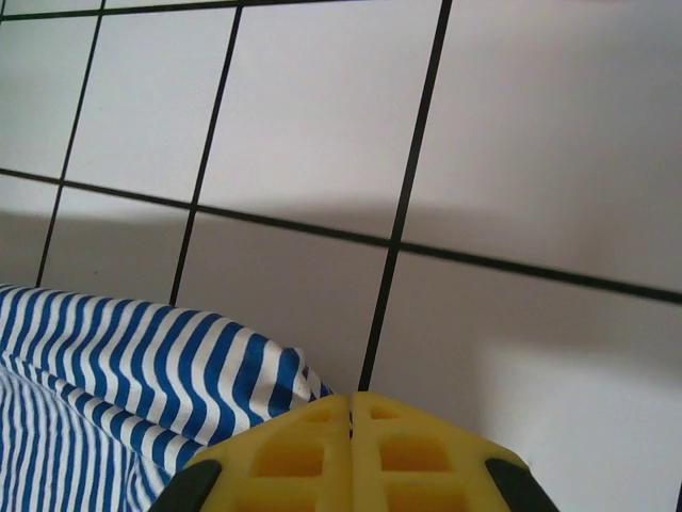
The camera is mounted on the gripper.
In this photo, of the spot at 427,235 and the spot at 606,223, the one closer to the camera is the spot at 606,223.
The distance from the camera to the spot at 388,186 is 16.1 cm.
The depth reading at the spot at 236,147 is 19.1 cm.
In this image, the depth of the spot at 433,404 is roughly 14.7 cm.
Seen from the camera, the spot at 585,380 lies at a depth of 13.0 cm.
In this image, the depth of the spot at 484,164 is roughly 14.8 cm.
